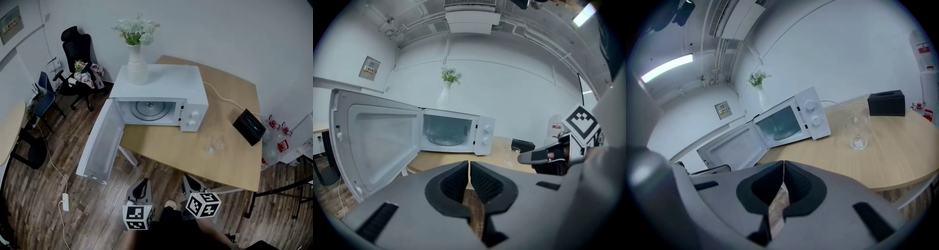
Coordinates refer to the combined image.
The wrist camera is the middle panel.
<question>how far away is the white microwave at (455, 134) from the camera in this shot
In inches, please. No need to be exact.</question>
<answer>Close to 27 inches.</answer>
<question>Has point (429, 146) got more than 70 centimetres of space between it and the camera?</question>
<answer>No.</answer>
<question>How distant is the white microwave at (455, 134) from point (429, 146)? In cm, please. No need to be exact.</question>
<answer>approx 31 centimetres</answer>
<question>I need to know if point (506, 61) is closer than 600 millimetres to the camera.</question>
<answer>No.</answer>
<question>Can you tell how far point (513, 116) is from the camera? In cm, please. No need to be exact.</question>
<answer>It's about 123 centimetres away.</answer>
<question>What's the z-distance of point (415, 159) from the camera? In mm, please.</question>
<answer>Point (415, 159) sits about 309 millimetres away.</answer>
